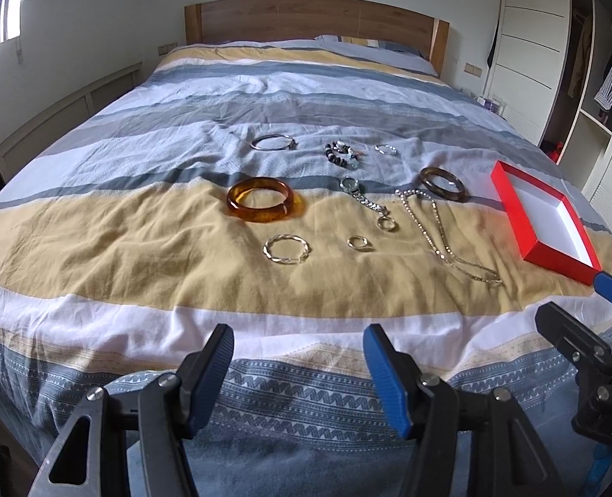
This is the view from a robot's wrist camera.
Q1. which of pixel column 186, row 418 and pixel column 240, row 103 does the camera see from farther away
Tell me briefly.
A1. It would be pixel column 240, row 103.

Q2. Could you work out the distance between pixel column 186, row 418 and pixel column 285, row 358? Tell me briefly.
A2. Just about 9.3 centimeters.

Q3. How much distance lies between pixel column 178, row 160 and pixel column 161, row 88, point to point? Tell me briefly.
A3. Roughly 73.6 centimeters in a straight line.

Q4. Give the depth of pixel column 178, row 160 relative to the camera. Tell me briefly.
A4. Depth: 34.0 centimeters.

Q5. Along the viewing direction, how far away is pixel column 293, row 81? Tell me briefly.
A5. Somewhere near 72.9 centimeters.

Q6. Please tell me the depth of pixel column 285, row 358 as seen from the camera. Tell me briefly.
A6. 14.7 centimeters or so.

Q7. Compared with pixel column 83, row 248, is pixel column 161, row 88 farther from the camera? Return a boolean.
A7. true

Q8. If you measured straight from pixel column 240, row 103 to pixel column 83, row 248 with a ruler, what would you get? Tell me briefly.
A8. I'd say 47.2 centimeters.

